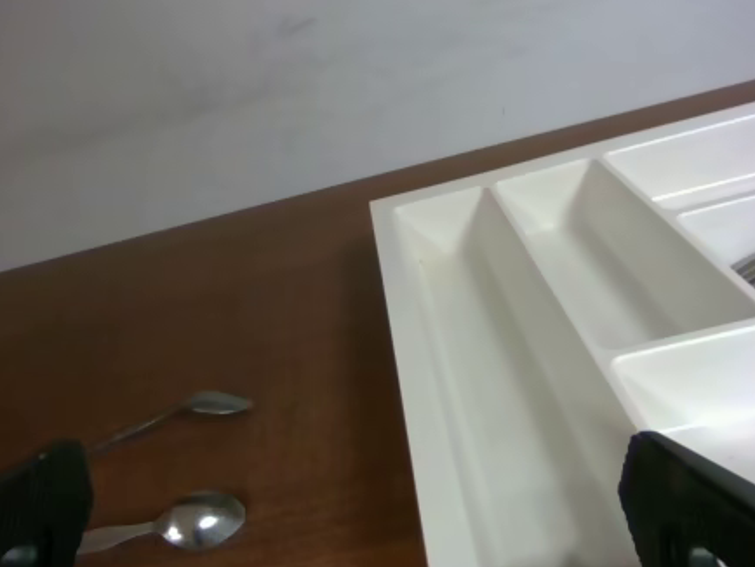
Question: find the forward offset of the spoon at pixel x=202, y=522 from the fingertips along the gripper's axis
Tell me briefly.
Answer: 12.5cm more.

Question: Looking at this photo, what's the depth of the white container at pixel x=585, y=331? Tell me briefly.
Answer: Depth: 27.8cm.

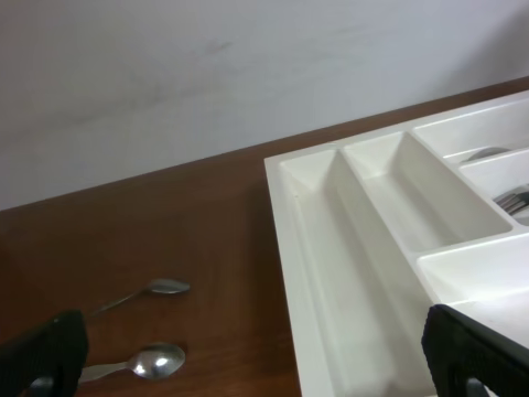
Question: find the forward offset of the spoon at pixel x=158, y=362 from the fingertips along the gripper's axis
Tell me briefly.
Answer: 12.7cm more.

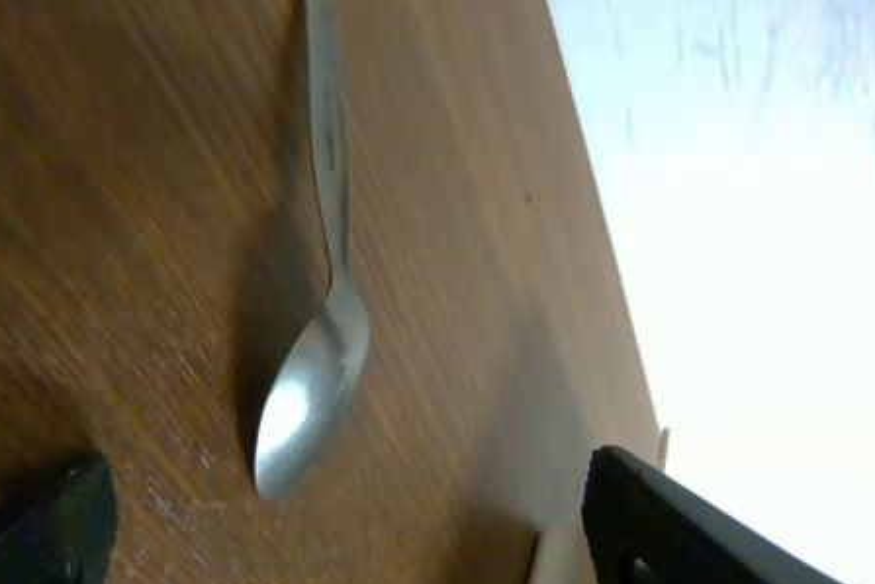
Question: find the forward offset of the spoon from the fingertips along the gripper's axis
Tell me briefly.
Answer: 4.1cm more.

